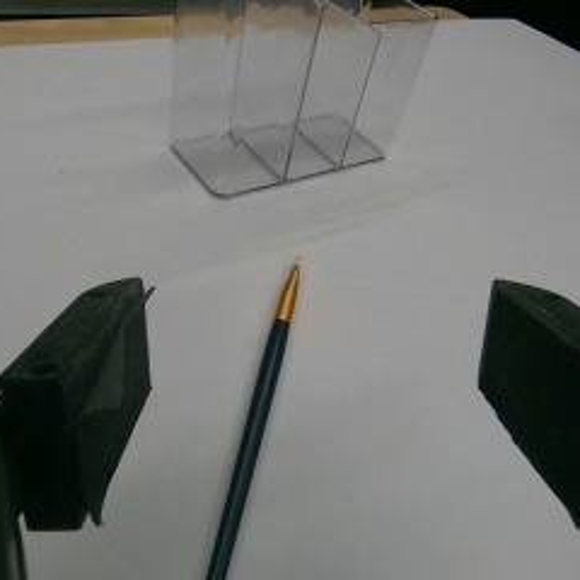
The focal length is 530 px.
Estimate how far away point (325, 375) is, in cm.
20.3
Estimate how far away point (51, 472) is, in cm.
7.0
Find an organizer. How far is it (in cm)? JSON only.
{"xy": [296, 68], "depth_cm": 24.2}
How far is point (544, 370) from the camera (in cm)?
8.2
